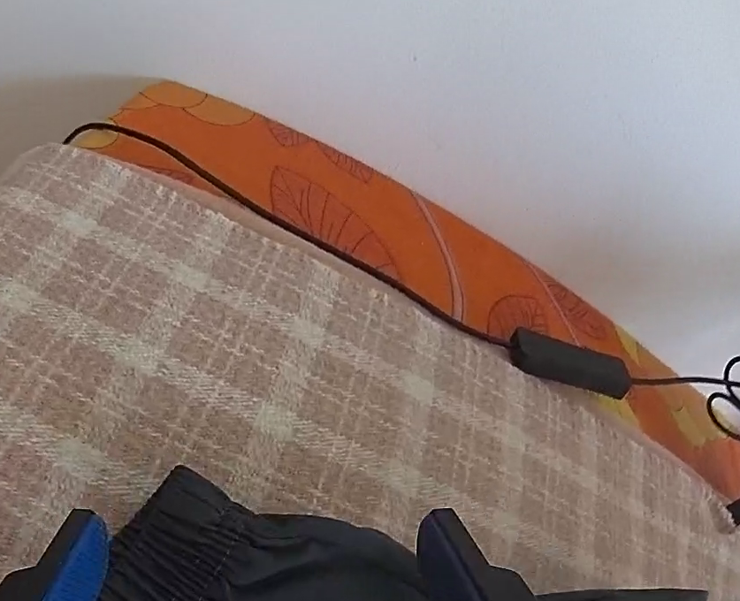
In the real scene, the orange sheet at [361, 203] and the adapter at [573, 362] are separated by 13.1 centimetres, point to point.
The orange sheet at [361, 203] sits 27.6 centimetres from the camera.
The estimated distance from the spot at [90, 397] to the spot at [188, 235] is 8.0 centimetres.
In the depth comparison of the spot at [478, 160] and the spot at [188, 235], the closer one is the spot at [188, 235].
